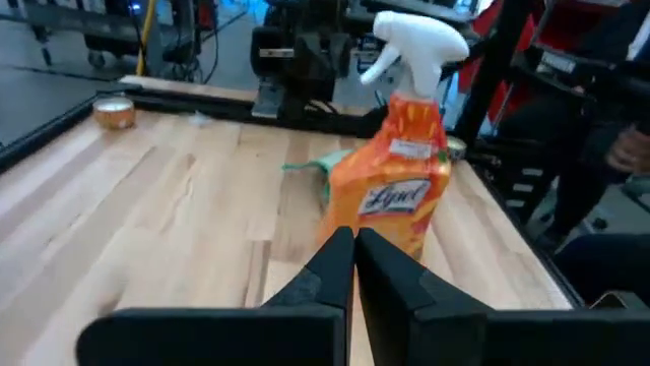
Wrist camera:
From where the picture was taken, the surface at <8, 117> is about 223.2 centimeters away.
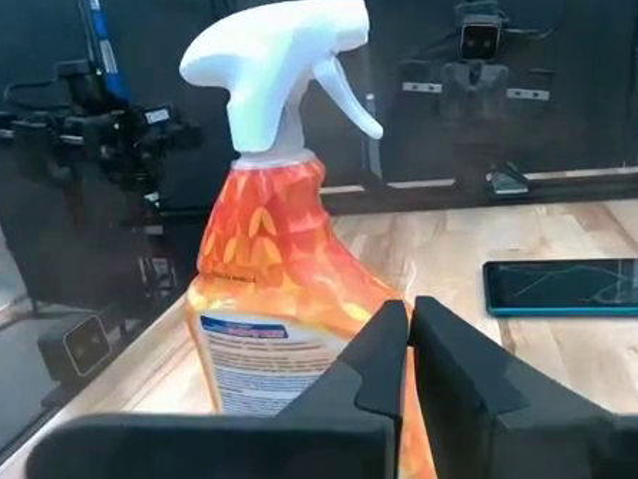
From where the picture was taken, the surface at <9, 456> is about 35.4 centimeters away.
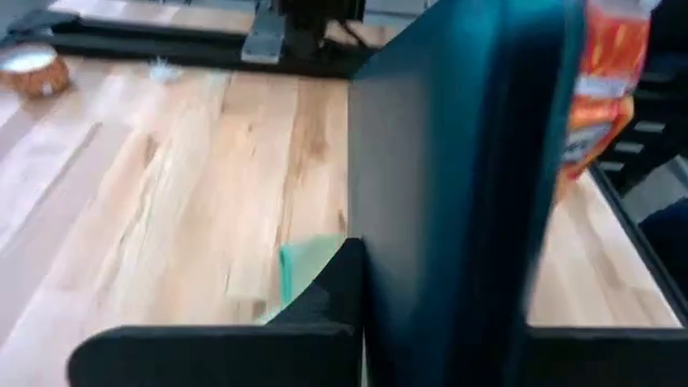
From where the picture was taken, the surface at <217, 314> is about 27.4 centimeters away.
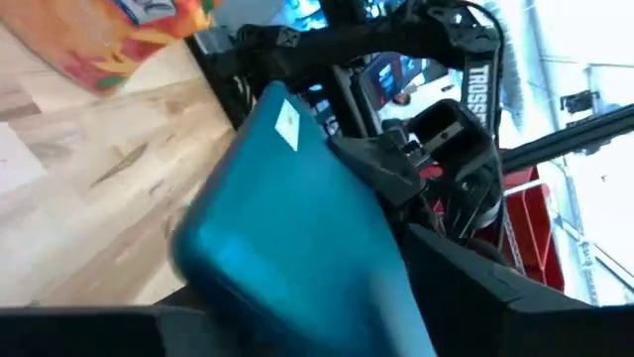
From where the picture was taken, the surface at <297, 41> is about 52.6 centimeters away.
